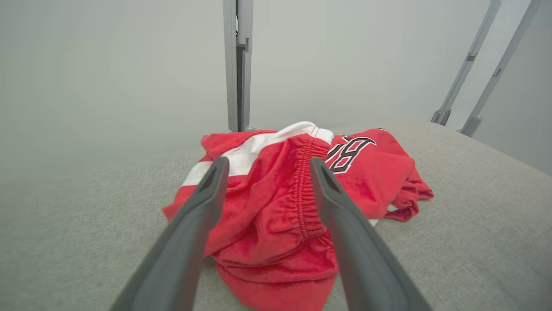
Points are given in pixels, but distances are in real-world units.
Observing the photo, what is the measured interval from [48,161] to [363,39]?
0.96 metres

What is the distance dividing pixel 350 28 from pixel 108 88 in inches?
26.86

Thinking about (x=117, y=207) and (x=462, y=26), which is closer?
(x=117, y=207)

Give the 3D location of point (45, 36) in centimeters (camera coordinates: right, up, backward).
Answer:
(-46.0, 22.2, -39.3)

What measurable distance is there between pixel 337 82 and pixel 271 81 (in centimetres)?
24.2

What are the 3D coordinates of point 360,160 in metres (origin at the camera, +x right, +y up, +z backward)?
(0.090, -0.013, -0.224)

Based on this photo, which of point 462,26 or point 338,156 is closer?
point 338,156

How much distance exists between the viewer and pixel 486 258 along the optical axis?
0.21 m

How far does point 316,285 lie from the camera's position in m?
0.15

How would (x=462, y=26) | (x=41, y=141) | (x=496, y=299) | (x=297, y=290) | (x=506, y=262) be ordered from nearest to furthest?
(x=297, y=290)
(x=496, y=299)
(x=506, y=262)
(x=41, y=141)
(x=462, y=26)

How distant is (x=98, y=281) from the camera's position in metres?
0.17

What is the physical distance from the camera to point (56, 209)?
0.751 ft

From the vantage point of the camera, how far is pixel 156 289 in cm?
5.1

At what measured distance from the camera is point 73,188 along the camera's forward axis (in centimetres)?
26.0

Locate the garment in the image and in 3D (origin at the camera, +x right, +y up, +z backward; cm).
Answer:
(276,216), at (0.1, -4.5, -14.0)

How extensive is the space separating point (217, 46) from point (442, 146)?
551 millimetres

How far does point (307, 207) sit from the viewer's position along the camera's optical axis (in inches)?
5.36

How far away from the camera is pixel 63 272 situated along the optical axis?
17.1 centimetres
